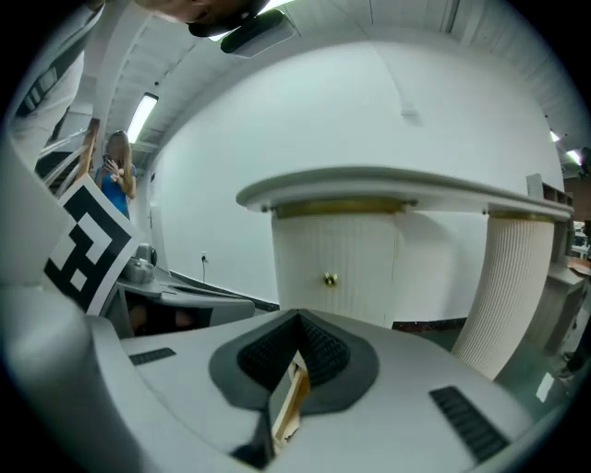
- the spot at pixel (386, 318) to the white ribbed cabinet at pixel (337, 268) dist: 19 centimeters
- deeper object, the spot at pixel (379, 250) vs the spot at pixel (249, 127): the spot at pixel (249, 127)
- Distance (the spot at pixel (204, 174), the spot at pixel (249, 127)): 60 centimeters
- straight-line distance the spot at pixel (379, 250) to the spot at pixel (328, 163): 65 centimeters
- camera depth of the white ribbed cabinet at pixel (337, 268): 24 centimeters
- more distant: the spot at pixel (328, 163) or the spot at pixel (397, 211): the spot at pixel (328, 163)
